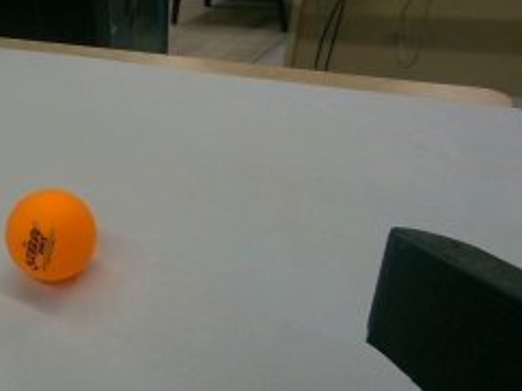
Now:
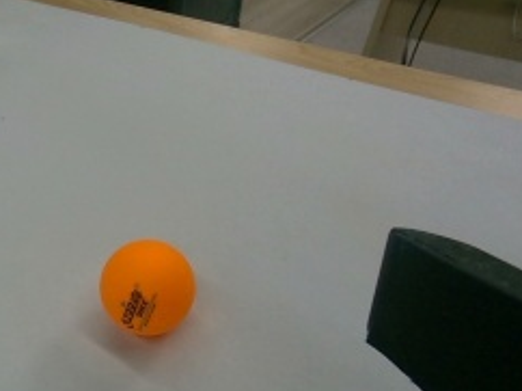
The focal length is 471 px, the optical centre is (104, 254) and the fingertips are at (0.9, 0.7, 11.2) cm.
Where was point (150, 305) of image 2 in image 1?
[49, 240]
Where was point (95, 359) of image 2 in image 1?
[7, 308]
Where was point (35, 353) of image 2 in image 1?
out of view
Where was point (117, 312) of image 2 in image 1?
[21, 254]
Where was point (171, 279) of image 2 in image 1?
[69, 219]
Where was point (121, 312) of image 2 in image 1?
[24, 252]
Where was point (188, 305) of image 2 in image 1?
[91, 247]
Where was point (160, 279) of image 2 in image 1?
[58, 218]
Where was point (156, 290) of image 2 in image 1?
[53, 226]
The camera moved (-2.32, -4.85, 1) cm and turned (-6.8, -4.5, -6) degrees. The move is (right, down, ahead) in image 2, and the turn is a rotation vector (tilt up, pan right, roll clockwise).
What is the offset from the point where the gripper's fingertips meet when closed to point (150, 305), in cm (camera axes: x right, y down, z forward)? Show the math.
Match in image 1: (49, 240)
Lens distortion: small
Without the rotation = (49, 240) rotated by (6.8, 4.5, 6) degrees = (91, 180)
Disparity in y = 180 - 305 = -125 px
Pixels from centre = 180 - 254 = -74 px
Depth = (focal length * move down - pixels from centre * move ahead) / disparity = (471 * (-4.85) - (-74) * 1) / (-125) = (-2284.35 - (-74)) / (-125) = -2210.35 / (-125) = 17.7 cm
Right of the camera = (x - centre x) * depth / focal length = (150 - 104) * 17.7 / 471 = 1.7 cm
Down from the camera = (y - centre y) * depth / focal length = (305 - 254) * 17.7 / 471 = 1.9 cm
From the fingertips = (right, down, depth) - fingertips = (1.7, 1.9, 17.7) - (0.9, 0.7, 11.2) = (0.8, 1.2, 6.5) cm
Would the fingertips close on that exact spot? no
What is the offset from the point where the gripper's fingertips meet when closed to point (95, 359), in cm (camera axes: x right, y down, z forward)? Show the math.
Match in image 1: (7, 308)
Lens distortion: small
Without the rotation = (7, 308) rotated by (6.8, 4.5, 6) degrees = (43, 243)
Disparity in y = 243 - 359 = -116 px
Pixels from centre = 243 - 254 = -11 px
Depth = (focal length * move down - pixels from centre * move ahead) / disparity = (471 * (-4.85) - (-11) * 1) / (-116) = (-2284.35 - (-11)) / (-116) = -2273.35 / (-116) = 19.6 cm
Right of the camera = (x - centre x) * depth / focal length = (95 - 104) * 19.6 / 471 = -0.4 cm
Down from the camera = (y - centre y) * depth / focal length = (359 - 254) * 19.6 / 471 = 4.4 cm
From the fingertips = (right, down, depth) - fingertips = (-0.4, 4.4, 19.6) - (0.9, 0.7, 11.2) = (-1.3, 3.7, 8.4) cm
Would the fingertips close on that exact spot? no
